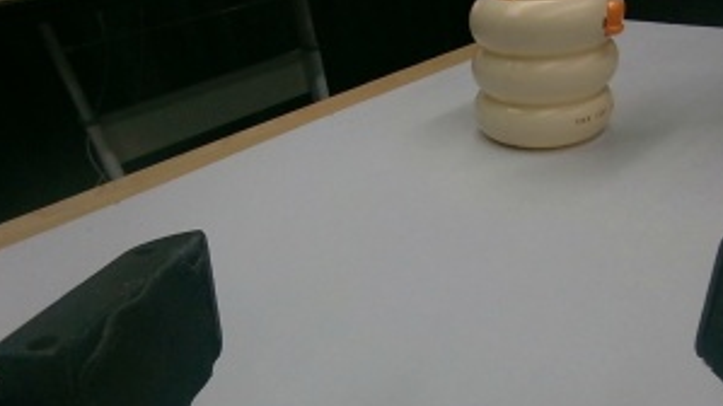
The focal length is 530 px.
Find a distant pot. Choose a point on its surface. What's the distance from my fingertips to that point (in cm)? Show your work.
Where the fingertips would meet: pixel (467, 287), depth ≈ 11.2 cm
Distant pot: pixel (545, 66), depth ≈ 34.9 cm
Ahead = object depth - fingertip depth = 34.9 - 11.2 = 23.7 cm
Right of the fingertips ≈ 7.3 cm
Down from the fingertips ≈ -14.3 cm
Distance = √(ahead² + right² + down²) = √(23.7² + 7.3² + (-14.3)²) = 28.6 cm
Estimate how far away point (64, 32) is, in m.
1.51
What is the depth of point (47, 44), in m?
1.39
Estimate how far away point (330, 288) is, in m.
0.28
